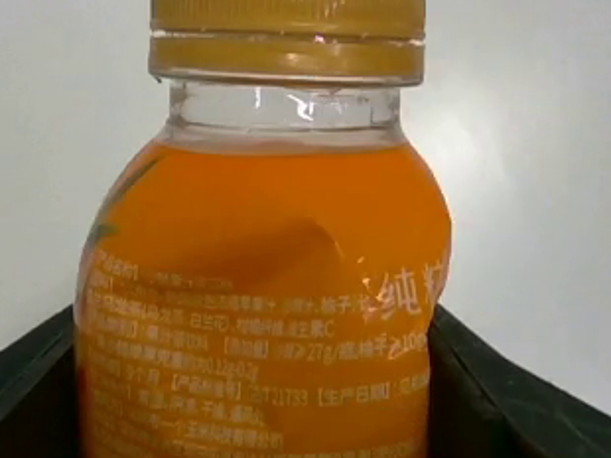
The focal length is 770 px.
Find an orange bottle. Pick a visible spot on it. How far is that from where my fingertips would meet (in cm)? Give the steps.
Where the fingertips would meet: at (256, 314), depth ≈ 14.9 cm
Orange bottle: at (269, 255), depth ≈ 9.6 cm
Ahead = object depth − fingertip depth = 9.6 − 14.9 = -5.3 cm
Right of the fingertips ≈ 0.4 cm
Down from the fingertips ≈ -1.4 cm
Straight-line distance = √(ahead² + right² + down²) = √((-5.3)² + 0.4² + (-1.4)²) = 5.5 cm
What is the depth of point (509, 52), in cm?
33.2
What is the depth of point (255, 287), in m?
0.095
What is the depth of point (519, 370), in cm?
10.2
